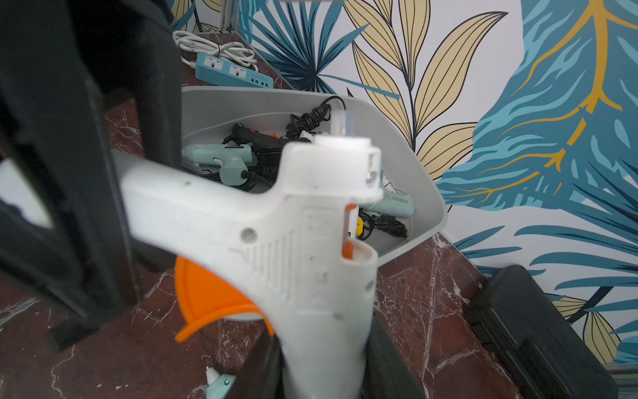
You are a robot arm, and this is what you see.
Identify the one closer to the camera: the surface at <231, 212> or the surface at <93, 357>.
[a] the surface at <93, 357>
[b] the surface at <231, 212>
b
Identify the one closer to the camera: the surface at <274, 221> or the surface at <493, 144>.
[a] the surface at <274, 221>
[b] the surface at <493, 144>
a
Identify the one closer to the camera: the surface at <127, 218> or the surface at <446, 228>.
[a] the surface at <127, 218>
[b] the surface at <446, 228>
a
